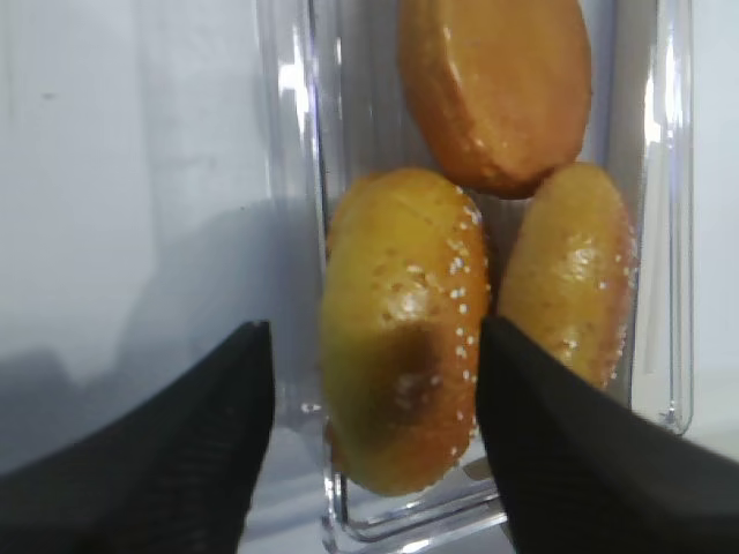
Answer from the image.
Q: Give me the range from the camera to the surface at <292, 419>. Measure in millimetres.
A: ~192 millimetres
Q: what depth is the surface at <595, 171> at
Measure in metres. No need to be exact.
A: ~0.17 metres
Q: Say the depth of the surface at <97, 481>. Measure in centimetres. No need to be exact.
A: ~6 centimetres
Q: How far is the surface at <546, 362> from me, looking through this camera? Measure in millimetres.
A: ~96 millimetres
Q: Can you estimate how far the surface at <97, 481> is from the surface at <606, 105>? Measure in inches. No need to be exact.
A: ~9 inches
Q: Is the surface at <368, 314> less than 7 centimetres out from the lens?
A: no
